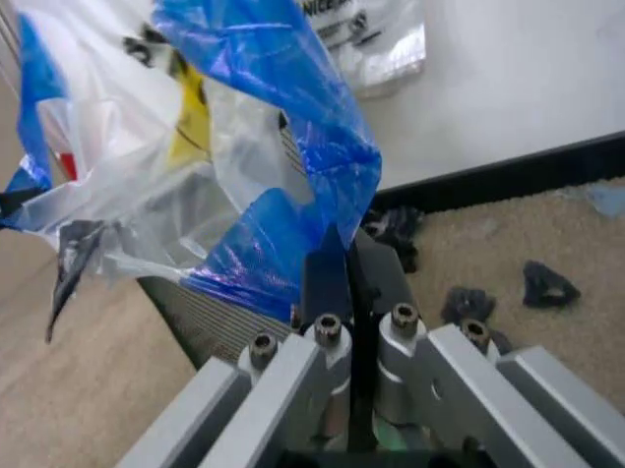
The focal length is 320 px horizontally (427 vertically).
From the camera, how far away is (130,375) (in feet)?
2.11

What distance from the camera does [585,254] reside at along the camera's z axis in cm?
38.1

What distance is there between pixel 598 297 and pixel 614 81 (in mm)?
214

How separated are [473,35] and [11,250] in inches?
89.43

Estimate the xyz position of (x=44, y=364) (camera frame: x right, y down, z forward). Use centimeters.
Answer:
(-75.0, 27.4, 87.2)

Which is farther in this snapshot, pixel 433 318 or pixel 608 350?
pixel 433 318

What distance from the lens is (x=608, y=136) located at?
42.2 centimetres

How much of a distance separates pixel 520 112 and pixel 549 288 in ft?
0.65

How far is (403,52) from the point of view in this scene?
0.46 meters

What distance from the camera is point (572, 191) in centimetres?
44.8

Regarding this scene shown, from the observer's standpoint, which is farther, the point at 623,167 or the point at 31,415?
the point at 31,415

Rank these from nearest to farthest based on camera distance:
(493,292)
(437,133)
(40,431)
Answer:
1. (493,292)
2. (437,133)
3. (40,431)

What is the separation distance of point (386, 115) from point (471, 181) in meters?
0.16

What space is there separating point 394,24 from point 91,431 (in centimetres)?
73.9

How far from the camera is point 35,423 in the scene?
27.01 inches

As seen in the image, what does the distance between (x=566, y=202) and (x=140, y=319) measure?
2.915 ft

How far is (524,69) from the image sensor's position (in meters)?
0.43

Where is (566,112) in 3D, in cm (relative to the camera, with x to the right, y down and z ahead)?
(34.3, -12.3, 43.0)

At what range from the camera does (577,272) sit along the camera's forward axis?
37.0cm

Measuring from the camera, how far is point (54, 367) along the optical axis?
82.9cm

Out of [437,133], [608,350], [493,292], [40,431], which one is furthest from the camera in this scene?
[40,431]

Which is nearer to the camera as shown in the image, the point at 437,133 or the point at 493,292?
the point at 493,292

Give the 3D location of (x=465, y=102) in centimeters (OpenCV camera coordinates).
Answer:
(22.7, -14.6, 47.5)
